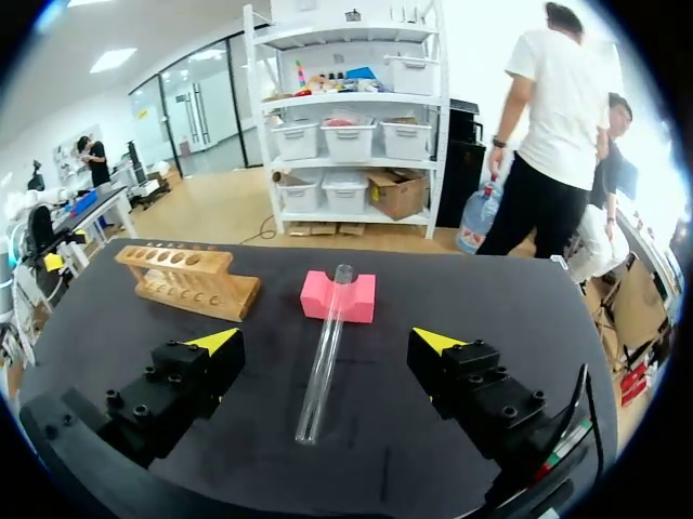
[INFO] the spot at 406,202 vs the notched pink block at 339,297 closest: the notched pink block at 339,297
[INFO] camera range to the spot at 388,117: 150.7 cm
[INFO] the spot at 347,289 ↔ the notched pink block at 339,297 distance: 1.4 cm
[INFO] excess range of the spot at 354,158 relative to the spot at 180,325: 99.5 cm
